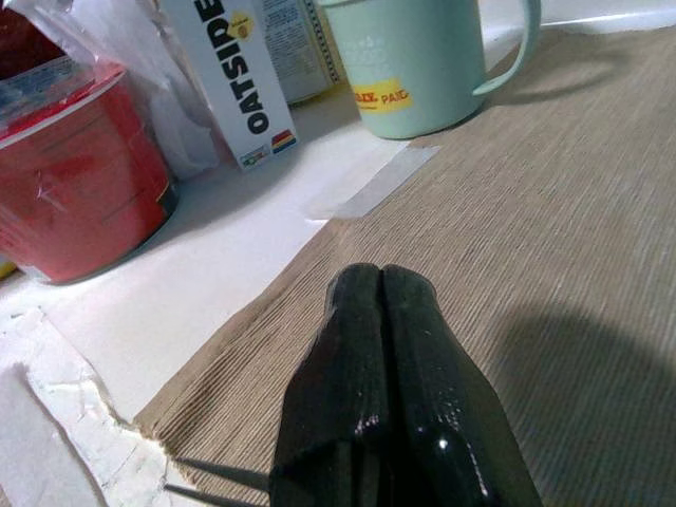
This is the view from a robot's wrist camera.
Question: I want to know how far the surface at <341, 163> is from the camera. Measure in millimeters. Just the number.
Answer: 263

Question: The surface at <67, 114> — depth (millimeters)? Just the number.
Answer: 211

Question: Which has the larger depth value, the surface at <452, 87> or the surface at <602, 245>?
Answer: surface at <452, 87>

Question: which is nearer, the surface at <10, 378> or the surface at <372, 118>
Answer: surface at <10, 378>

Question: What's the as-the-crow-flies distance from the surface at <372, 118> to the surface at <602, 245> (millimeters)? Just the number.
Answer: 154

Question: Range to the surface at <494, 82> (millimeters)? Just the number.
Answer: 232

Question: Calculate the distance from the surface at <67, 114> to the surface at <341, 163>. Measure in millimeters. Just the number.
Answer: 147

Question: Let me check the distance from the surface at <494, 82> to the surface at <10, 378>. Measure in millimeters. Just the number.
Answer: 291

